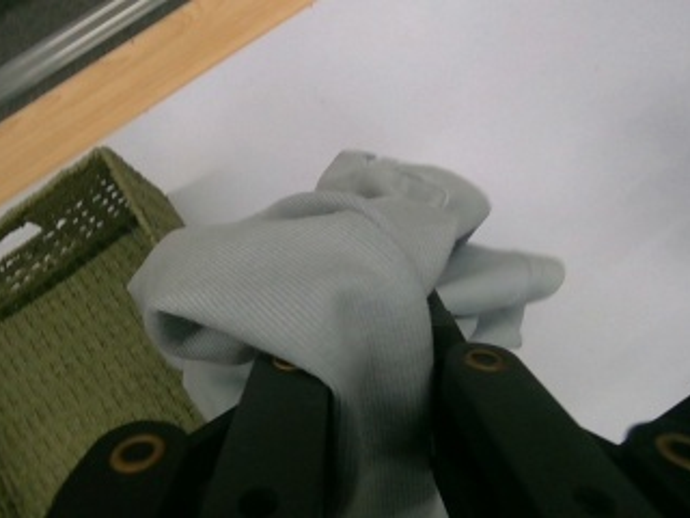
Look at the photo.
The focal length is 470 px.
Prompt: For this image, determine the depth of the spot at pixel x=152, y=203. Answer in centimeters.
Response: Its depth is about 36.0 centimeters.

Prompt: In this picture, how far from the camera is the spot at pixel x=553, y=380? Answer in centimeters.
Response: 41.2 centimeters or so.

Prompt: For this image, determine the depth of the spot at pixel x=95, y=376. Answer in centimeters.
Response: Maybe 40.8 centimeters.

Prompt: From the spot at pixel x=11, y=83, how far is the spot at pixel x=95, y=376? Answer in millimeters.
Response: 1191 millimeters

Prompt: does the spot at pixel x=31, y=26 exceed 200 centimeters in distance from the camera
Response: no

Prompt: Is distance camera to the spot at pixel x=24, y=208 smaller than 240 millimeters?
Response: no

